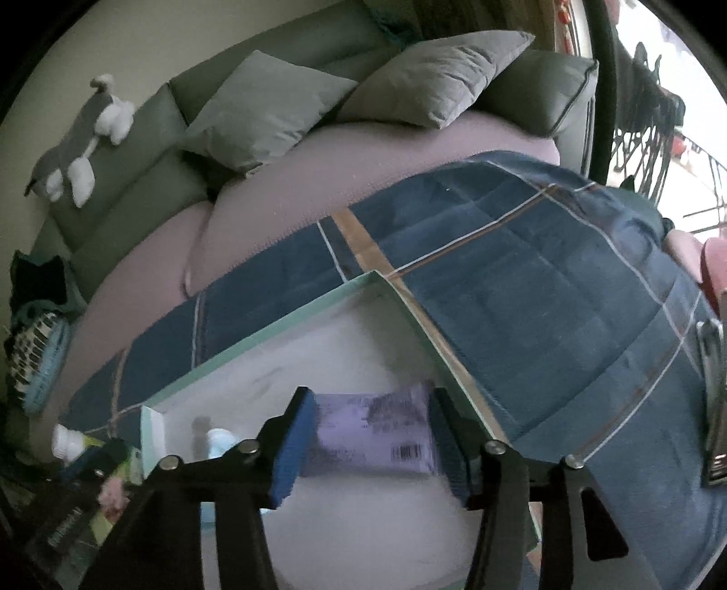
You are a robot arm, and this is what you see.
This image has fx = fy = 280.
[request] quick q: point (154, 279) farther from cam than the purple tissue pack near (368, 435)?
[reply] Yes
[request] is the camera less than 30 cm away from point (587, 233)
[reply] Yes
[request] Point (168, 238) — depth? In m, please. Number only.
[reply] 0.581
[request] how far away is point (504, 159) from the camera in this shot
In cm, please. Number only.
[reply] 29.3
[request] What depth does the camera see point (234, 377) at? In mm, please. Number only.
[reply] 235
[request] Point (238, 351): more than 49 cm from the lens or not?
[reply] No
